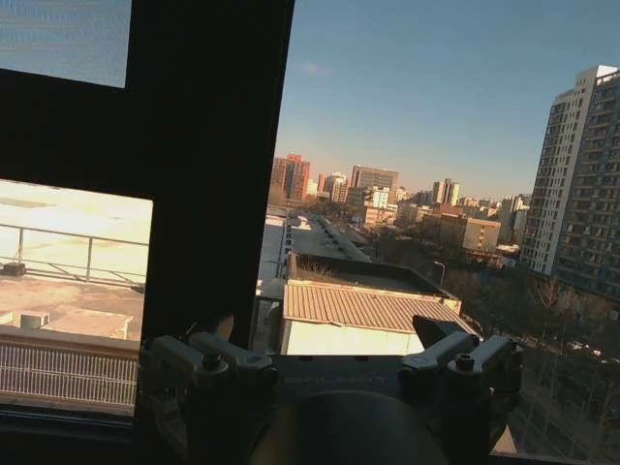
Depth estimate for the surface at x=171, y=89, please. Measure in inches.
15.9 inches
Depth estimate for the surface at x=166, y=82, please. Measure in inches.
15.9 inches
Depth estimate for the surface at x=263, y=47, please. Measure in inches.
15.7 inches
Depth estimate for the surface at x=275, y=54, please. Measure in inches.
15.8 inches
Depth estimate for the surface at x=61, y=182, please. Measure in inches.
16.8 inches
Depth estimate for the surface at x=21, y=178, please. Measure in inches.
16.7 inches
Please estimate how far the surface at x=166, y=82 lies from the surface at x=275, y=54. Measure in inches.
4.8 inches
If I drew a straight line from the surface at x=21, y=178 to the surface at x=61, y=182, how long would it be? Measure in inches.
1.7 inches
